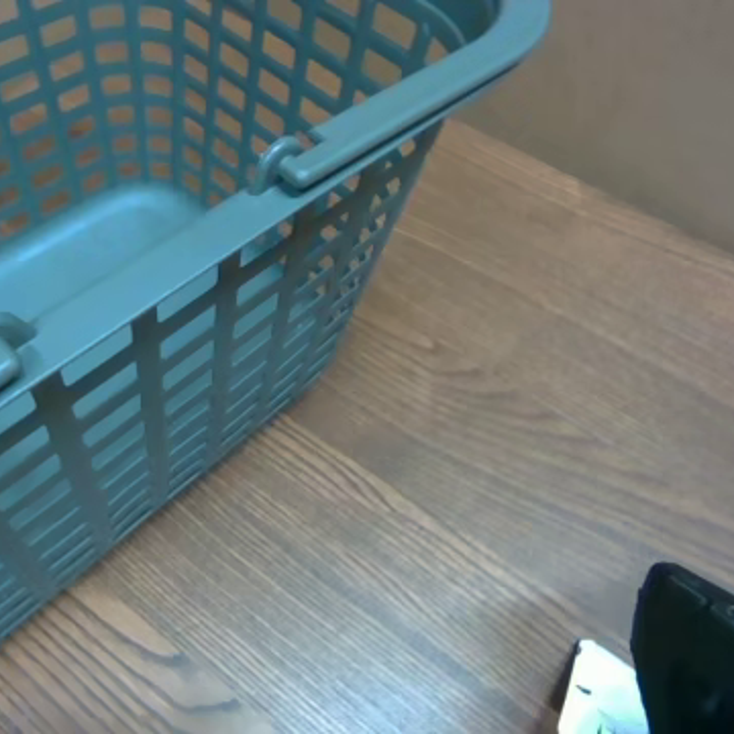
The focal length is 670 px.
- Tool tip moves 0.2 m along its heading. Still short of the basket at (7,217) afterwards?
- yes
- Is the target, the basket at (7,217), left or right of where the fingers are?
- left
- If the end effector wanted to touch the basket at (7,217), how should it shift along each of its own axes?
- left: 0.186 m, then down: 0.036 m, then forward: 0.391 m
